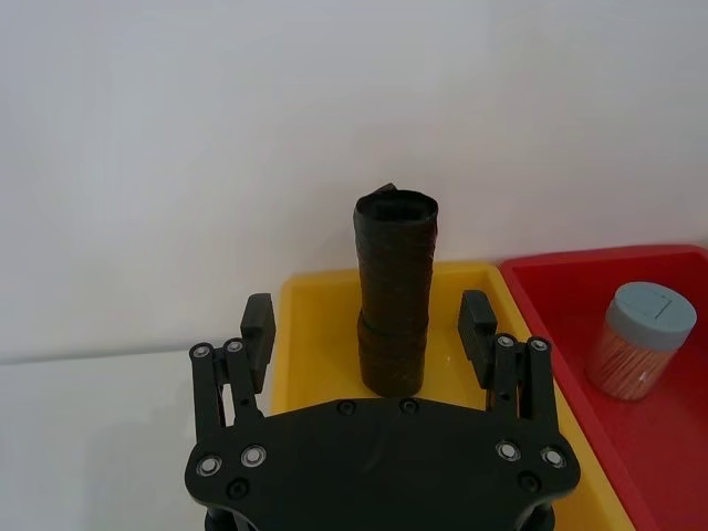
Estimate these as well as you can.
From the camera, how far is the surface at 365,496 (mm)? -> 96 millimeters
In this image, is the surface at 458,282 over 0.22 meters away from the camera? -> Yes
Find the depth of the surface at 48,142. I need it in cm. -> 29.6 centimeters
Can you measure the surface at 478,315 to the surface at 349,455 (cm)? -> 7.9 centimeters
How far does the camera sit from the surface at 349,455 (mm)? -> 105 millimeters
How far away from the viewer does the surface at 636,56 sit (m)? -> 0.284 meters
